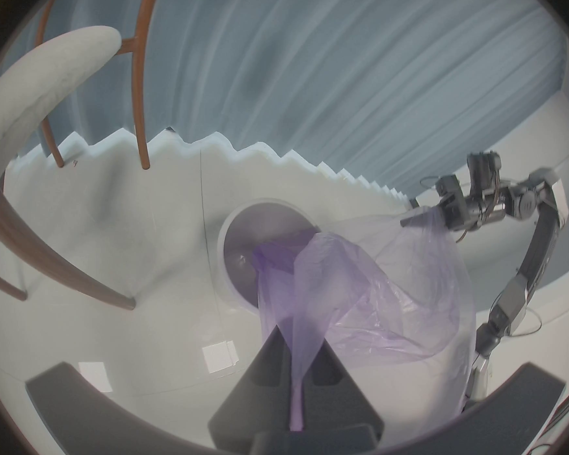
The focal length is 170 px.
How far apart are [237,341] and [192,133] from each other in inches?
26.33

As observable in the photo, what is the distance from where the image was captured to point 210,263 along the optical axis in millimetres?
443

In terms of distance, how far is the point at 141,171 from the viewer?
1.444 feet

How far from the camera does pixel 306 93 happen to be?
0.511 metres

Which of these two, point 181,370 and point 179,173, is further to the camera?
point 179,173

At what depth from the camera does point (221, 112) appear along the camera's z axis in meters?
0.523

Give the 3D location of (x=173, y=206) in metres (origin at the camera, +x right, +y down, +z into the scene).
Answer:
(-0.337, -0.065, 0.457)

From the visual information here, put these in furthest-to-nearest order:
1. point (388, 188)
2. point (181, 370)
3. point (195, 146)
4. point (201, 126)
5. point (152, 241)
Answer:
point (388, 188)
point (195, 146)
point (201, 126)
point (152, 241)
point (181, 370)

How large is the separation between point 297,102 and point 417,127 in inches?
28.60

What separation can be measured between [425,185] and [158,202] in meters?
2.068

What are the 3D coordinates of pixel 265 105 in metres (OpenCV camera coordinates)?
(-0.069, -0.429, 0.514)

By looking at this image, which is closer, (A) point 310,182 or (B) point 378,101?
(B) point 378,101

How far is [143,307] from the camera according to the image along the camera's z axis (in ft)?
0.999

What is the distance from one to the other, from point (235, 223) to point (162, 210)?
0.970 feet

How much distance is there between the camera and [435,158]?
37.90 inches

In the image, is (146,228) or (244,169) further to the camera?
(244,169)

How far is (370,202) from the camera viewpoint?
3.586ft

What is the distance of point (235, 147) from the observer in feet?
1.990

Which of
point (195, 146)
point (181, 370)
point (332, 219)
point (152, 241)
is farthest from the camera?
point (332, 219)

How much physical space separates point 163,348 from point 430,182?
2183 mm

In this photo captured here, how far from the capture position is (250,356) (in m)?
0.379

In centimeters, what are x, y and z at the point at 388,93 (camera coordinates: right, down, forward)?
(40.6, -54.1, 48.8)

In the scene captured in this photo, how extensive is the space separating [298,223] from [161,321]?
402mm
